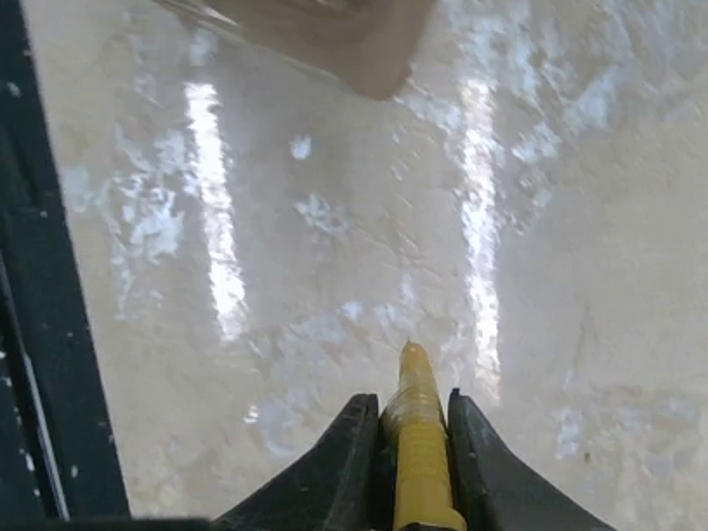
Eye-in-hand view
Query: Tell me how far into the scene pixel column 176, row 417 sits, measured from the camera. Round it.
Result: 34 cm
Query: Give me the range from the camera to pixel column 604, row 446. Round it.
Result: 33 cm
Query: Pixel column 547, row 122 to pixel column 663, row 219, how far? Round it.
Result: 7 cm
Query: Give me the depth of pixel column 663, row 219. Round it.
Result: 31 cm
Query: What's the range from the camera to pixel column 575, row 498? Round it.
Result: 34 cm
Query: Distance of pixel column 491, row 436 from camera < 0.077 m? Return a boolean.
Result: False
